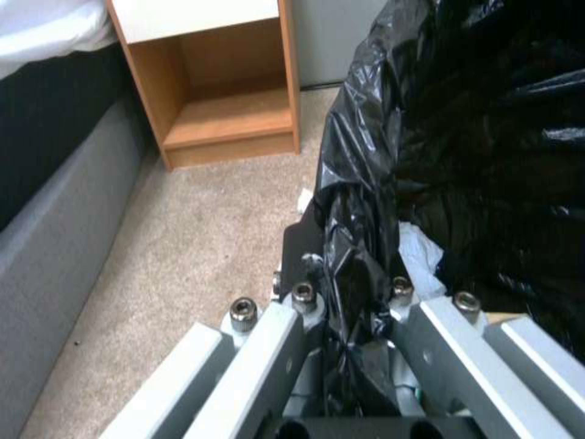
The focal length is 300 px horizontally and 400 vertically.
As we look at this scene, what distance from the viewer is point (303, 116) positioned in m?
0.958

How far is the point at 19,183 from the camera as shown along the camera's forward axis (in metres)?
0.483

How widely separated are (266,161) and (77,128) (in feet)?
1.401

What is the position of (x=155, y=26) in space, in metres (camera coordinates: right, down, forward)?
(-0.303, -0.328, 0.661)

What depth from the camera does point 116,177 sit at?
0.728m

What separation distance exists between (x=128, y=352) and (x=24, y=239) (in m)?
0.208

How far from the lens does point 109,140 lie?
0.703 m

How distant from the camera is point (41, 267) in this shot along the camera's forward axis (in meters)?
0.499

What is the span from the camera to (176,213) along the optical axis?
740 millimetres

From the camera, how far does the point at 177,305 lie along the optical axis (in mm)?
570

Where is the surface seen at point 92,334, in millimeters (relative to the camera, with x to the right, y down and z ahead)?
(-369, 153, 554)

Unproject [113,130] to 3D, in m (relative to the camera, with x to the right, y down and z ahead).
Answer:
(-0.431, -0.170, 0.723)

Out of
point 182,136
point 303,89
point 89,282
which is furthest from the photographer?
point 303,89

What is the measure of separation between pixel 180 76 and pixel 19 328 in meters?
0.672

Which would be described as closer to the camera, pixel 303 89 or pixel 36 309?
pixel 36 309

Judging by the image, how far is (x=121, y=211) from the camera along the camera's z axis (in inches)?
29.30

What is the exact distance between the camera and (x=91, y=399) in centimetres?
47.8

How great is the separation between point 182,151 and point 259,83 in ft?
1.023

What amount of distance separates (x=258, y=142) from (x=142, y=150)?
34.0 centimetres

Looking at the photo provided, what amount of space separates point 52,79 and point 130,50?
0.640 feet

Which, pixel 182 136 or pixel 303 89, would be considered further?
pixel 303 89

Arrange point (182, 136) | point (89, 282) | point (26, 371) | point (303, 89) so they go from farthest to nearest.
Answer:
point (303, 89)
point (182, 136)
point (89, 282)
point (26, 371)

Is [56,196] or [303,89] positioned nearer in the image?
[56,196]
